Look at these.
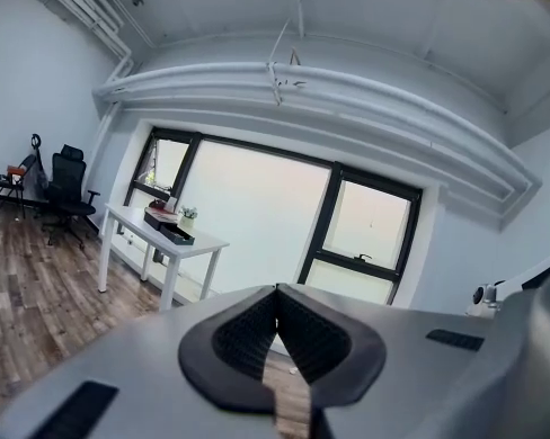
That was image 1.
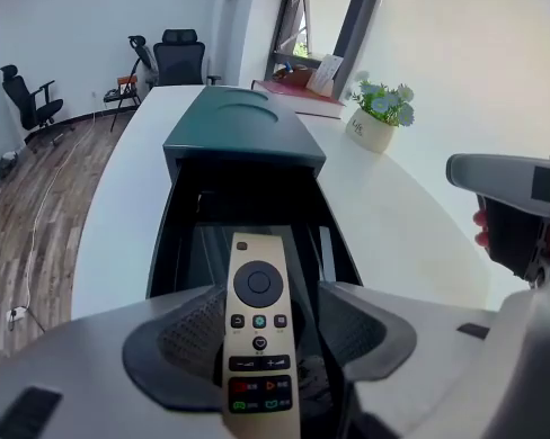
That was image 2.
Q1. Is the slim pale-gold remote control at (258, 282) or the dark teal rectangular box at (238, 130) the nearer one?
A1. slim pale-gold remote control

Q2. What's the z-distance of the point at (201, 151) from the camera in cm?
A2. 13

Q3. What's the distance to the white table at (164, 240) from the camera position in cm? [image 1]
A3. 90

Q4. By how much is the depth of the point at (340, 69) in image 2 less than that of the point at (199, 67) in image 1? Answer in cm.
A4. 32

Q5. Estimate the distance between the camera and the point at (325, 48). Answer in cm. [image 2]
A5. 94

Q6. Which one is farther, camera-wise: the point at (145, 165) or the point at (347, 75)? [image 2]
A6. point at (347, 75)

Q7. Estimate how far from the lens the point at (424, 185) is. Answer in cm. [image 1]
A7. 129

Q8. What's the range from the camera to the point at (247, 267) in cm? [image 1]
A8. 175

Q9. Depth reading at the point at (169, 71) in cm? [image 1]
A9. 105

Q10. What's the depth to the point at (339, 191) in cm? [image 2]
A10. 24

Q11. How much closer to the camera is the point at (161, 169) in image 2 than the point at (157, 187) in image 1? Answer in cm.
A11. 203

